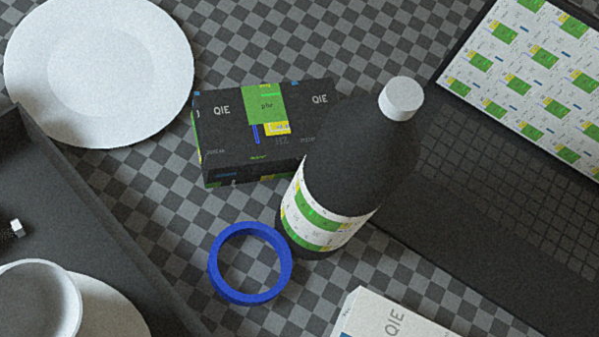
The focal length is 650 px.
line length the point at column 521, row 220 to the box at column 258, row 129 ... 35 centimeters
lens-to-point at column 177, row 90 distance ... 79 centimeters
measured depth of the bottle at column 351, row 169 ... 54 centimeters
